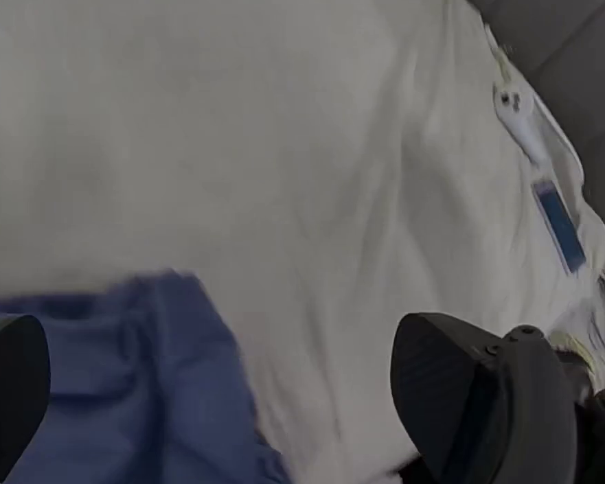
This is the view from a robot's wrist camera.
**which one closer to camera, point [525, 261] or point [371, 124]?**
Point [371, 124].

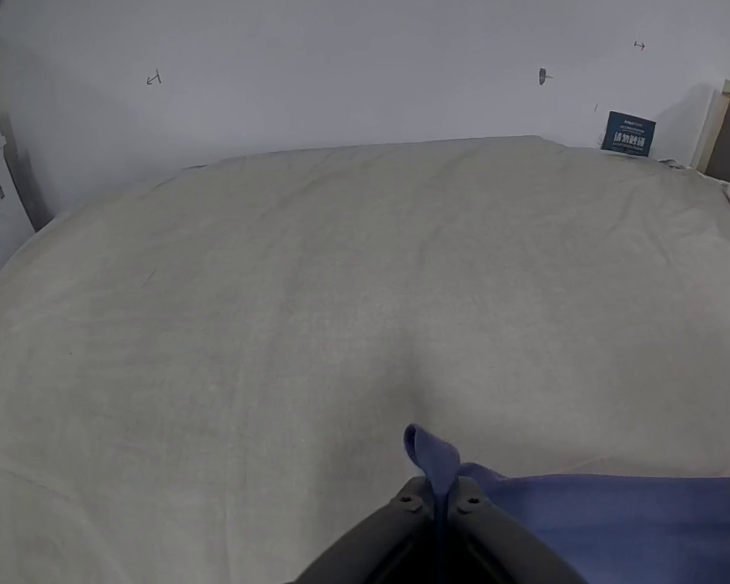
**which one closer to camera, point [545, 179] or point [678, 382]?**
Point [678, 382].

